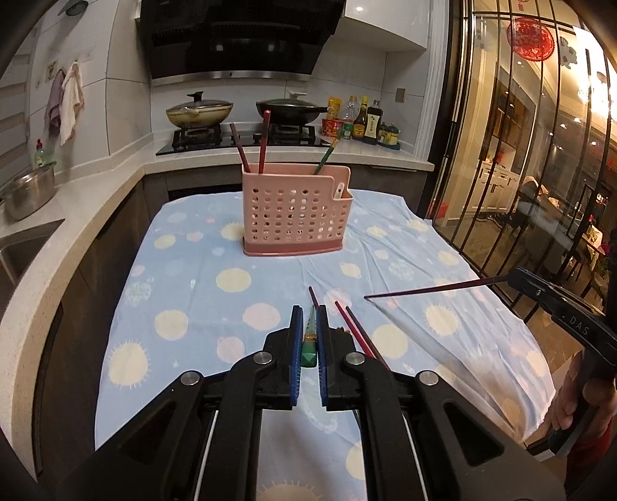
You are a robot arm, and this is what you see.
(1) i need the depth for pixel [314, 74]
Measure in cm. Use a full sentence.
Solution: Pixel [314, 74] sits 113.2 cm from the camera.
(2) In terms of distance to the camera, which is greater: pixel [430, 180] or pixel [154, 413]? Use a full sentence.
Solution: Checking pixel [430, 180] against pixel [154, 413], the farther from the camera turns out to be pixel [430, 180].
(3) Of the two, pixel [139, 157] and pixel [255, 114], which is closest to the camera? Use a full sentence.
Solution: Between pixel [139, 157] and pixel [255, 114], the one that comes first in depth is pixel [139, 157].
